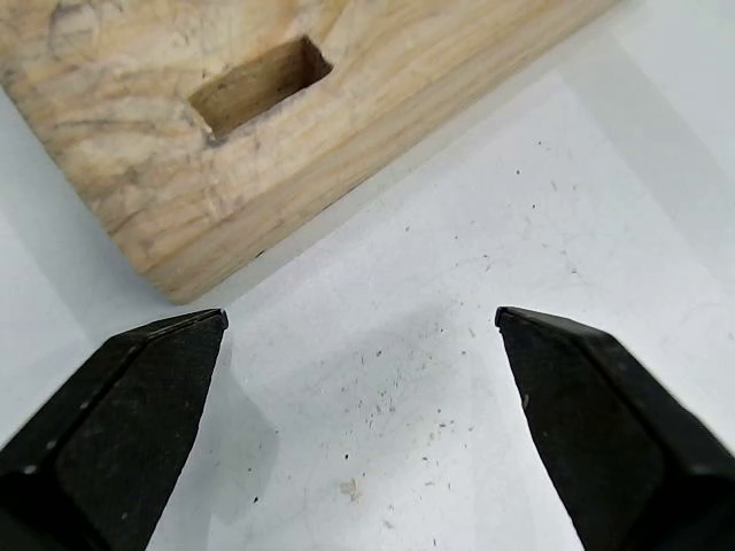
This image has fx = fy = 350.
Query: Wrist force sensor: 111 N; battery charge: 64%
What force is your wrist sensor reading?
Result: My wrist force sensor is reading 111 N.
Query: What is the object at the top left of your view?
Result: It is a light wooden board with a slot cut into it.
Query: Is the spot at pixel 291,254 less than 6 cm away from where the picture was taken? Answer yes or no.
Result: no
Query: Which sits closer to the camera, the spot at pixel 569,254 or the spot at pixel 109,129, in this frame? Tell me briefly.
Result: The spot at pixel 109,129, by the look of it.
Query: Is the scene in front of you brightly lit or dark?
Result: The scene is brightly lit, with the pale surface looking almost white.
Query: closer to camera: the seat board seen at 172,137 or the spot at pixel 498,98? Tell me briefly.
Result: The closer one is the seat board seen at 172,137.
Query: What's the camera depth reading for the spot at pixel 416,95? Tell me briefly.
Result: Roughly 9.3 cm.
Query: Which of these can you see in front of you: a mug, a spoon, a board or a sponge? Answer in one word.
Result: Board.
